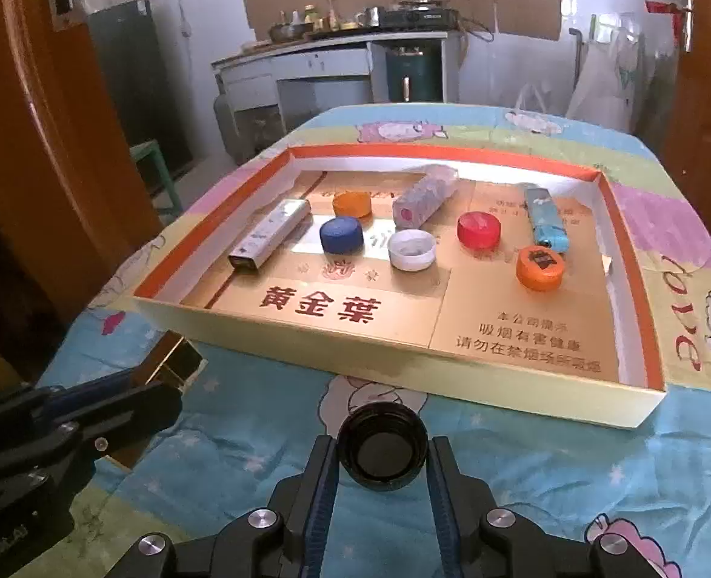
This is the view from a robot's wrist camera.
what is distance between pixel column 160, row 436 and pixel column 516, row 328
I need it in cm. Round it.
20 cm
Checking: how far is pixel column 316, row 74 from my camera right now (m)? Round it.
1.55 m
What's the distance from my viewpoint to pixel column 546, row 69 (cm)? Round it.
150 cm
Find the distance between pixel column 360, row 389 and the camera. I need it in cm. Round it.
17 cm
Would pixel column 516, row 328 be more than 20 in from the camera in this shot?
no
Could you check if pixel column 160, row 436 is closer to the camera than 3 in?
no
